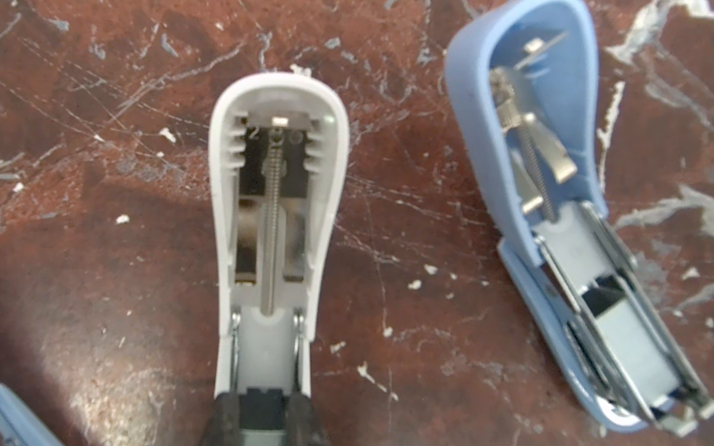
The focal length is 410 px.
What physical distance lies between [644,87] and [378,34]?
0.081 meters

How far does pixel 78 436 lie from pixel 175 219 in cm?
6.1

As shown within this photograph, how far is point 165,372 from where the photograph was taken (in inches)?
4.36

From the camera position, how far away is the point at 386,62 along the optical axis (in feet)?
0.408

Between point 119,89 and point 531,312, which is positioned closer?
point 119,89

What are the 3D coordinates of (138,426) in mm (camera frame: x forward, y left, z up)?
(109, 60, -53)

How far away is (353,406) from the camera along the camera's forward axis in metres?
0.124

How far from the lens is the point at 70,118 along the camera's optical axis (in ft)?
0.333

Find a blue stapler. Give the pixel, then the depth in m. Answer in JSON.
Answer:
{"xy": [532, 124], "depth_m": 0.110}

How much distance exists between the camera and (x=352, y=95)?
0.122 metres

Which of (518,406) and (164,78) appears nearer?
(164,78)

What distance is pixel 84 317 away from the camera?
0.105m

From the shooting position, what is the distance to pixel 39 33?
98 mm

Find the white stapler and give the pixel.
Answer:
(276, 187)

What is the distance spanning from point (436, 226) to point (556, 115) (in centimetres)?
4.0

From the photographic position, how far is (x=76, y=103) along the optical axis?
102 mm

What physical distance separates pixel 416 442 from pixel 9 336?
11.6cm

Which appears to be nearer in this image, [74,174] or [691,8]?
[74,174]

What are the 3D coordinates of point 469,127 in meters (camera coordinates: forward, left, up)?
(0.101, -0.024, 0.021)
